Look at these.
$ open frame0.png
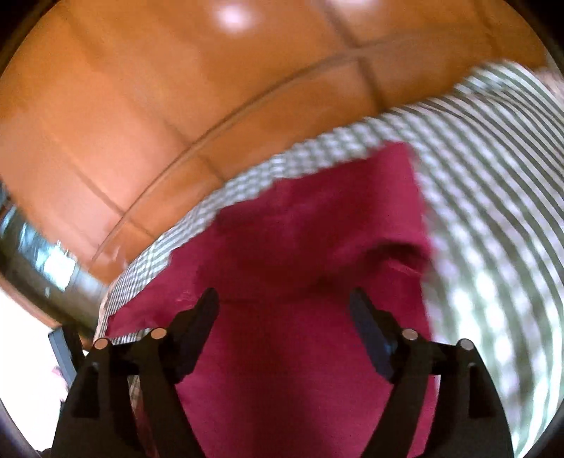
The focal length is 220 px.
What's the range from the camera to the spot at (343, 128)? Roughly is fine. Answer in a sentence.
The distance from the camera to the spot at (343, 128) is 33 cm.
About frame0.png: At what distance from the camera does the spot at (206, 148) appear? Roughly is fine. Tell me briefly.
The depth at the spot at (206, 148) is 45 cm.
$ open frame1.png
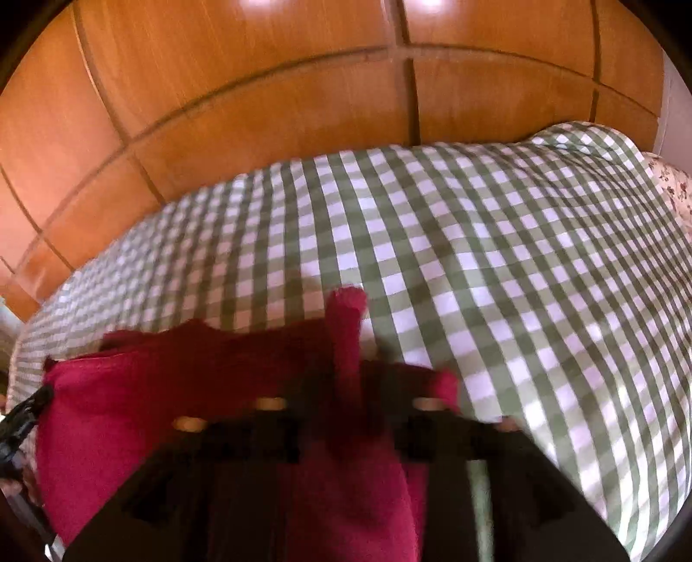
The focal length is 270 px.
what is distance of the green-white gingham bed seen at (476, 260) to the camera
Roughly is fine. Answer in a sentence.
The green-white gingham bed seen at (476, 260) has a depth from the camera of 18 cm.
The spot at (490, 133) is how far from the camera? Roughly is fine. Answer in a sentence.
In this image, the depth of the spot at (490, 133) is roughly 33 cm.
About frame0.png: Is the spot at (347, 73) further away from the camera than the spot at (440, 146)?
Yes
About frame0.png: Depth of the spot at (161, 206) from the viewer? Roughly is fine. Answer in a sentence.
Along the camera's viewing axis, the spot at (161, 206) is 58 cm out.
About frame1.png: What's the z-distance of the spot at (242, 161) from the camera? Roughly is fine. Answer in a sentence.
From where the picture was taken, the spot at (242, 161) is about 34 cm away.
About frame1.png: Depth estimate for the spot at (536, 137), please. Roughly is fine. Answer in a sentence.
The distance between the lens and the spot at (536, 137) is 27 cm.
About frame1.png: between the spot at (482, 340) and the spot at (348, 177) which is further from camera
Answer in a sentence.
Given the spot at (482, 340) and the spot at (348, 177), the farther one from the lens is the spot at (348, 177).
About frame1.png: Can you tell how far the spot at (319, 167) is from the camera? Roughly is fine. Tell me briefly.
The depth of the spot at (319, 167) is 27 cm.
